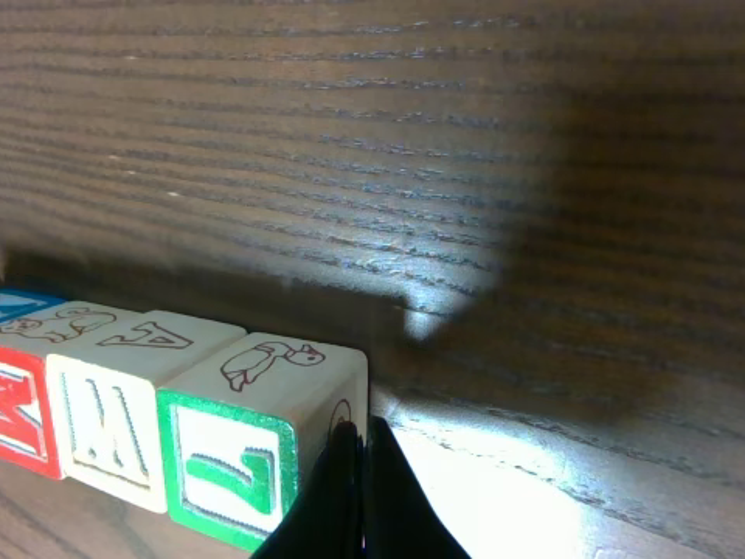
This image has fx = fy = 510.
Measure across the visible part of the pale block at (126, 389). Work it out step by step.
True span ≈ 4.1 cm
Opposite edges: (85, 482), (161, 311)
Span in pixels = sqrt((161 - 85)^2 + (482 - 311)^2) = 187 px
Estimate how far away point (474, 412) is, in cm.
10.0
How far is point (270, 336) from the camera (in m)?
0.113
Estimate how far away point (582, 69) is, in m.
0.079
